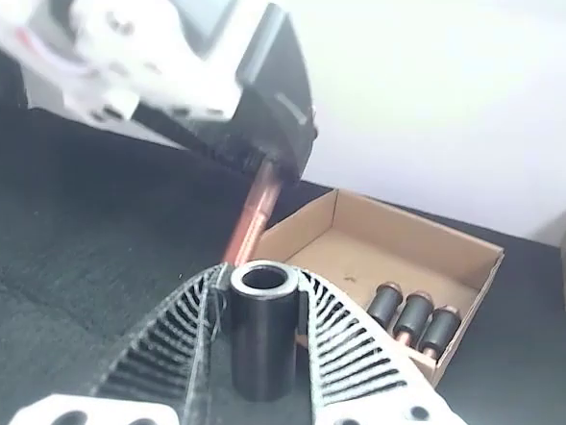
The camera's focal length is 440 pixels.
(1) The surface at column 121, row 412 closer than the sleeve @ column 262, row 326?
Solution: yep
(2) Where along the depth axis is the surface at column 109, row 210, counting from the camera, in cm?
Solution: 44.7 cm
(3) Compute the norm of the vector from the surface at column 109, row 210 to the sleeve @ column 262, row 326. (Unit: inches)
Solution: 14.7 in
